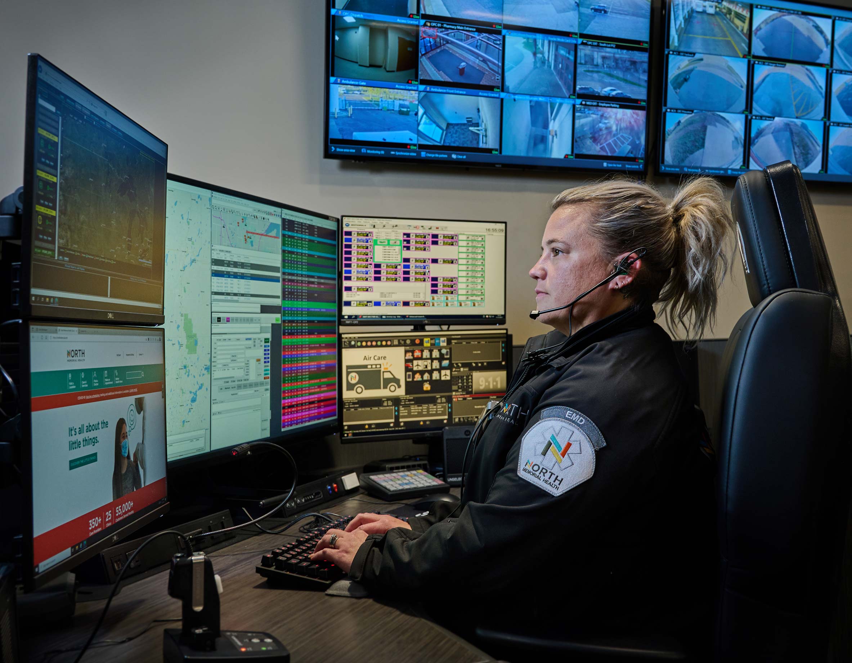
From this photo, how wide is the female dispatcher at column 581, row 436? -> Around 0.44 m
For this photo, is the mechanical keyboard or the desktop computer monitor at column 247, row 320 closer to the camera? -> The mechanical keyboard
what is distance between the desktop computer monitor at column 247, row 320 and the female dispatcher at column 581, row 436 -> Around 0.90 m
